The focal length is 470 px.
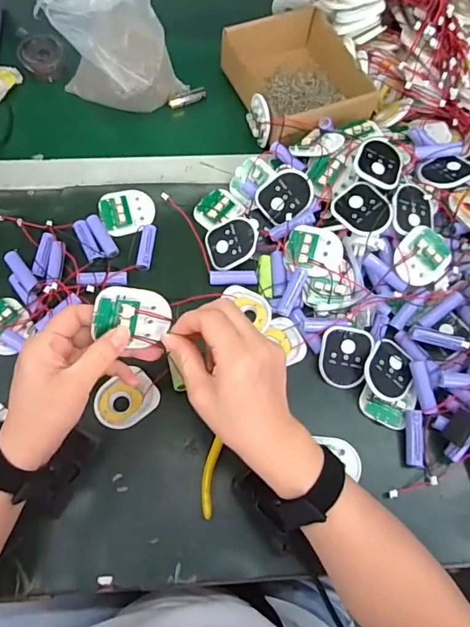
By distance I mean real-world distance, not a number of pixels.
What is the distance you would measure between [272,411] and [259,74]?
45.2cm

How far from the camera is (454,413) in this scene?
43.5cm

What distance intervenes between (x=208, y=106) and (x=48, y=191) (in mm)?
270

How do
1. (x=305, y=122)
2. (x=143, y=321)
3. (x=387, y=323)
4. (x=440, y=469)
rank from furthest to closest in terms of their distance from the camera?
(x=305, y=122), (x=387, y=323), (x=440, y=469), (x=143, y=321)

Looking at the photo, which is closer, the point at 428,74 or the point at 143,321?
the point at 143,321

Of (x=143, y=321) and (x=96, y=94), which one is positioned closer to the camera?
(x=143, y=321)

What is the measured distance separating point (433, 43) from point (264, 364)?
45.1 cm

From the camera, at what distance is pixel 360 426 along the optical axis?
44.3 cm

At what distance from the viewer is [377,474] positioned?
1.398 feet

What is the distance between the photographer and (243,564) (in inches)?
15.32

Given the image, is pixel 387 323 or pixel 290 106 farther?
pixel 290 106

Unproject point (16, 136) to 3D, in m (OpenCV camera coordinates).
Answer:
(-0.286, -0.231, 0.617)

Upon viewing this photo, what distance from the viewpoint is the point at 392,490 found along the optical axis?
0.416m

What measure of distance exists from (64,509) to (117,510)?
45mm

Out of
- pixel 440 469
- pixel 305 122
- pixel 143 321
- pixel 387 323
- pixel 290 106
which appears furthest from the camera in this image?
pixel 290 106

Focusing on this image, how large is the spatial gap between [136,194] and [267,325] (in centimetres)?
20.7

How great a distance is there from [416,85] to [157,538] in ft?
1.811

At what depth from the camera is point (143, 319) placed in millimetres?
358

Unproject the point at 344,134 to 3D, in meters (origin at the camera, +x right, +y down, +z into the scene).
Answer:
(0.121, -0.198, 0.526)

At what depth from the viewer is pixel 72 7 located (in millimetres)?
460

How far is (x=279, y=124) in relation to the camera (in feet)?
1.719

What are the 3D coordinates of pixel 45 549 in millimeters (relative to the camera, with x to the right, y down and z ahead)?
(-157, 196, 388)

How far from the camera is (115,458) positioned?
420 mm
